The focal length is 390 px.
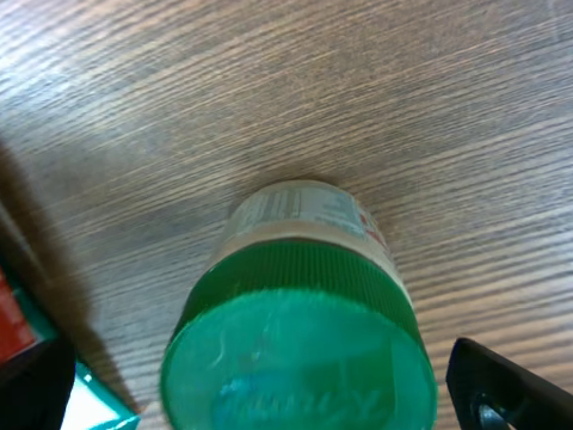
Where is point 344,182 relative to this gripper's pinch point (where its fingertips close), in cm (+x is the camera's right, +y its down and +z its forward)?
(2.9, -4.8, 6.2)

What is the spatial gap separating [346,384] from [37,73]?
0.524ft

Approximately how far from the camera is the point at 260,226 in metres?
0.110

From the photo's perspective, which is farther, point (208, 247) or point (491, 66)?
point (208, 247)

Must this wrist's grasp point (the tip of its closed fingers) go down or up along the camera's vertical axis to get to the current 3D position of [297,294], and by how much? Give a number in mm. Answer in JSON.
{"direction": "up", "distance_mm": 19}

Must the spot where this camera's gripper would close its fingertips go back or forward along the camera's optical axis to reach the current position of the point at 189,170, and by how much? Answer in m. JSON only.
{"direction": "forward", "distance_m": 0.064}

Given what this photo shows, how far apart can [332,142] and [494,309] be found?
10.3cm

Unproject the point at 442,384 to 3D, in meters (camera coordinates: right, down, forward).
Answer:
(0.075, 0.081, 0.190)

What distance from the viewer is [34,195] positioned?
0.168 m

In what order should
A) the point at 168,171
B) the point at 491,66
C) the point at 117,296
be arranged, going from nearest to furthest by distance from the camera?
the point at 491,66 → the point at 168,171 → the point at 117,296

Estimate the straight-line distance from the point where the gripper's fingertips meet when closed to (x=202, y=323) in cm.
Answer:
2.1

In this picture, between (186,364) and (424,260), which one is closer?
(186,364)

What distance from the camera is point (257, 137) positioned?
0.152m

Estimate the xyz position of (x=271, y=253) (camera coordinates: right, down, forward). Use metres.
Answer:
(-0.004, 0.009, 0.092)

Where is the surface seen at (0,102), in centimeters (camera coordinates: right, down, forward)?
(-12.0, -4.7, 15.3)

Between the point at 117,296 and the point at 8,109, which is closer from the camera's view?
the point at 8,109

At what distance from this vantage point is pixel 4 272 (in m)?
0.171

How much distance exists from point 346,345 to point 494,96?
11.1 centimetres

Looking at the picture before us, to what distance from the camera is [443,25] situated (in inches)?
5.30

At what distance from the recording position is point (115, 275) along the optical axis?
0.592 feet

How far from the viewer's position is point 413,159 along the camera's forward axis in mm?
152

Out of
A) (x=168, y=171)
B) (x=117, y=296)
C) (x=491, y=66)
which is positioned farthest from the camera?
(x=117, y=296)

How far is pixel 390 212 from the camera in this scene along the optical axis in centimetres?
16.0

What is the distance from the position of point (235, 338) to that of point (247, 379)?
11mm

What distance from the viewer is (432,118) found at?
0.479ft

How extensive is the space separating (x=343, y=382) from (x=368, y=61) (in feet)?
0.354
